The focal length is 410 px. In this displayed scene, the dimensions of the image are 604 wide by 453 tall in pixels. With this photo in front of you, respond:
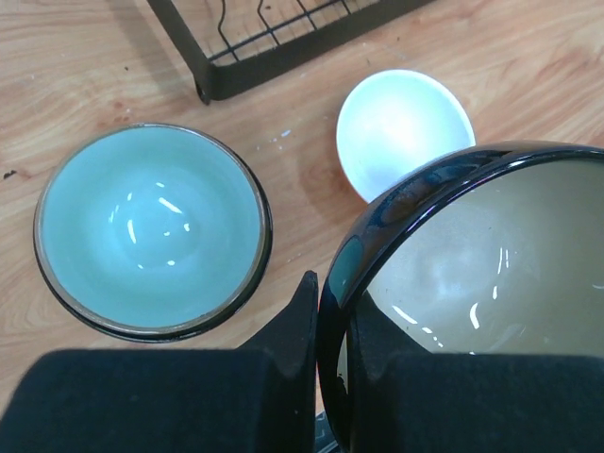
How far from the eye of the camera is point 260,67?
28.2 centimetres

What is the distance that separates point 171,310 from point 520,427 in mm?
238

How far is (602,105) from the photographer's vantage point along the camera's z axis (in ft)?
1.417

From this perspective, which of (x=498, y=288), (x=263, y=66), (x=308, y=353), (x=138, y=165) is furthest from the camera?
(x=263, y=66)

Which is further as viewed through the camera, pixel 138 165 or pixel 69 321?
pixel 69 321

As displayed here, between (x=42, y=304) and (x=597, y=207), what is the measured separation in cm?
31.8

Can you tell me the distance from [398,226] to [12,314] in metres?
0.287

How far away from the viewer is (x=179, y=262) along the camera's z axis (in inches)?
10.75

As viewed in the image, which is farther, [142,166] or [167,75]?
[167,75]

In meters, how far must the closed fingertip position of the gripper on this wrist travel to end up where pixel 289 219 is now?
0.185

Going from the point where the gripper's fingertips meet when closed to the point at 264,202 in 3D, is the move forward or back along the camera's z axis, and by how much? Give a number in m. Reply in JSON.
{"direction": "forward", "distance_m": 0.108}

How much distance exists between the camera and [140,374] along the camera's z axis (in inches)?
1.36

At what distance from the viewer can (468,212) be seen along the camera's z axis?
136 millimetres

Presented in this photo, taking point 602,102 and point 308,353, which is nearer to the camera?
point 308,353

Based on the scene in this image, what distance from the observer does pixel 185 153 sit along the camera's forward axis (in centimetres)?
25.5

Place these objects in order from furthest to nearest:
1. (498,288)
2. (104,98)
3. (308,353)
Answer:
(104,98), (498,288), (308,353)

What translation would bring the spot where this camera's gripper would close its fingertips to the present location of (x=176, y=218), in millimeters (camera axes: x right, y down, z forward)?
(-94, -25, 127)

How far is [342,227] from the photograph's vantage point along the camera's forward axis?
0.341 metres

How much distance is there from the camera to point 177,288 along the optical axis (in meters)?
0.261

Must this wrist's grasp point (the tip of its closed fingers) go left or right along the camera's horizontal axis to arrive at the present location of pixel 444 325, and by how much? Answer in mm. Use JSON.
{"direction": "right", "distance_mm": 43}

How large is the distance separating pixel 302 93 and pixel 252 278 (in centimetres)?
17.6

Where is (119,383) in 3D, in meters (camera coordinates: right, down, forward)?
(-0.015, 0.013, 0.034)

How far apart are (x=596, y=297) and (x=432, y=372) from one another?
141mm

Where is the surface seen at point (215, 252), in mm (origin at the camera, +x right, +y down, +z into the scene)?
(-55, 17, 269)

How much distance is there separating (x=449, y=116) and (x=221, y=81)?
17.9cm

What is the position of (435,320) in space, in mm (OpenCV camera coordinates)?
(52, 36, 153)

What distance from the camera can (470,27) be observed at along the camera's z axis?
39.8 centimetres
